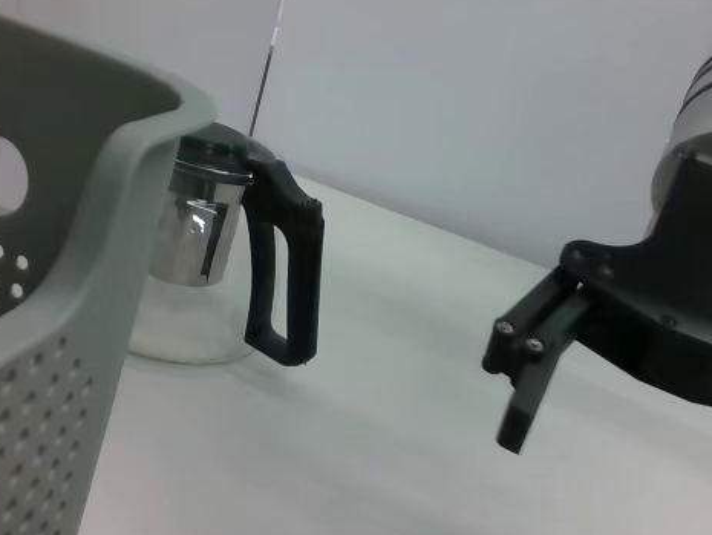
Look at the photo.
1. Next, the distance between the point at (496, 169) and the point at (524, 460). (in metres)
0.412m
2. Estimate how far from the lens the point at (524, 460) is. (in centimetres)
51.8cm
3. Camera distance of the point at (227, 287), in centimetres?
54.7cm
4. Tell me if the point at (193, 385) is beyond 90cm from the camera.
no
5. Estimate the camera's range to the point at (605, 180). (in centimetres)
85.4cm
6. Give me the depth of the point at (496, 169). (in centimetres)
87.7cm
